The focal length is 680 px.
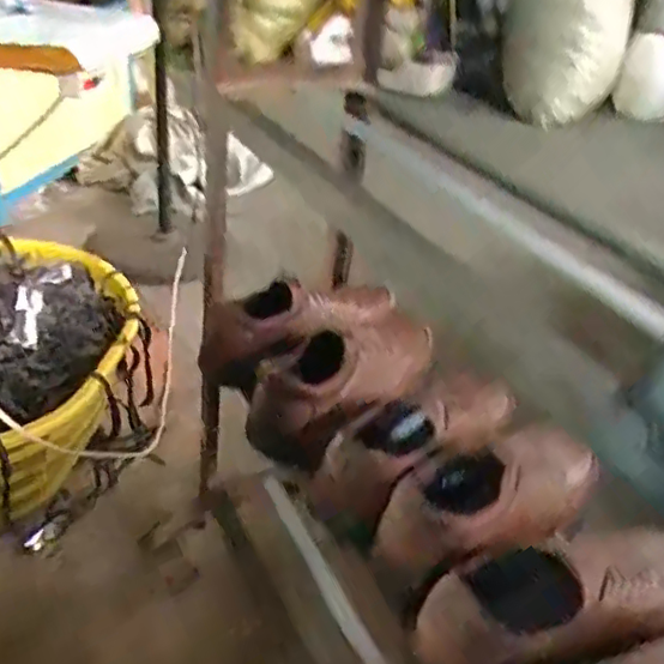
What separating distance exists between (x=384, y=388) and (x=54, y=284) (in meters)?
0.898

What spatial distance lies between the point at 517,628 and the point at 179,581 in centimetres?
74.0

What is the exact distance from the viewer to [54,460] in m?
1.127

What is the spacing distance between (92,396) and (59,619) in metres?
0.379

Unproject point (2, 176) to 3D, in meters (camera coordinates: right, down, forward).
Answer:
(-1.123, -0.530, 2.331)

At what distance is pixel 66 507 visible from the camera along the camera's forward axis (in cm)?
126.8

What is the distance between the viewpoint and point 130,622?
1095 mm

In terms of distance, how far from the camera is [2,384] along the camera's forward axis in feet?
3.897

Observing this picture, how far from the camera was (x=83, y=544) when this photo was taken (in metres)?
1.195

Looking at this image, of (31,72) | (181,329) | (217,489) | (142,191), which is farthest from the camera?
(142,191)

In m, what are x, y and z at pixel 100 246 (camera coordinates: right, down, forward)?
(-0.808, -0.299, 2.380)

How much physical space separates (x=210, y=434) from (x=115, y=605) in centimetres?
33.7

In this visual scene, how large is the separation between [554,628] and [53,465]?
2.957 feet

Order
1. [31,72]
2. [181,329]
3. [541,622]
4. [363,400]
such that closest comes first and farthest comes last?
[541,622], [363,400], [31,72], [181,329]

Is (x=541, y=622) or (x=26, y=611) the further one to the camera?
(x=26, y=611)

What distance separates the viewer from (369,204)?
121.1 cm

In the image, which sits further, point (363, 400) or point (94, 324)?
point (94, 324)

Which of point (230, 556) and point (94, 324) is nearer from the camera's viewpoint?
point (230, 556)

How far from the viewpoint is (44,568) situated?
1206mm

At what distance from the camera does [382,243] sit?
1279mm

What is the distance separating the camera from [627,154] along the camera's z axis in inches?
82.46

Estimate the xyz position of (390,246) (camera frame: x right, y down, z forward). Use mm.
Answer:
(108, -159, 1269)

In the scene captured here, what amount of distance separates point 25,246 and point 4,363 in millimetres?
416
